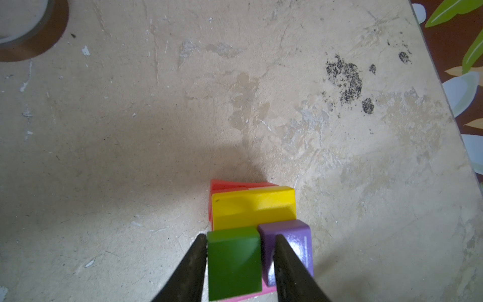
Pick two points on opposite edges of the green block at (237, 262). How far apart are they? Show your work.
True size ≈ 2.9 cm
Endpoints: (208, 264), (261, 262)
Apparent size = √((261 - 208)² + (264 - 262)²) = 53 px
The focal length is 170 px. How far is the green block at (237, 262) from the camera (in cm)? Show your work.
Distance = focal length · true size / apparent size = 170 · 2.9 / 53 = 9.3 cm
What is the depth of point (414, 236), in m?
0.215
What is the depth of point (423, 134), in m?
0.232
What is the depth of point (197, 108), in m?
0.169
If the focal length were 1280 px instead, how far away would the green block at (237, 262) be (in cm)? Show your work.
Distance = focal length · true size / apparent size = 1280 · 2.9 / 53 = 70.0 cm
